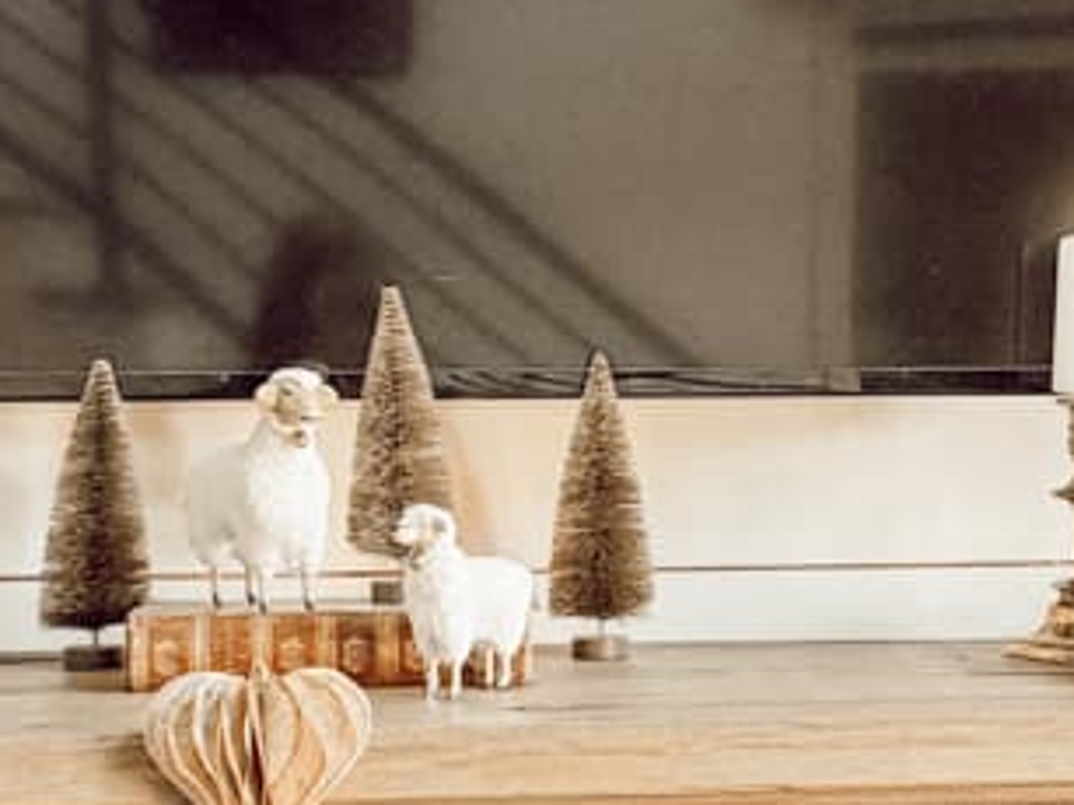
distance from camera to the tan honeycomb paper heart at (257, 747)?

about 2.028 m

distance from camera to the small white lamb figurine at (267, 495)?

about 2.180 m

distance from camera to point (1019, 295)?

about 2.403 m

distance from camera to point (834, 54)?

about 2.391 m

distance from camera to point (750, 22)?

about 2.388 m

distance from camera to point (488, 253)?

about 2.376 m

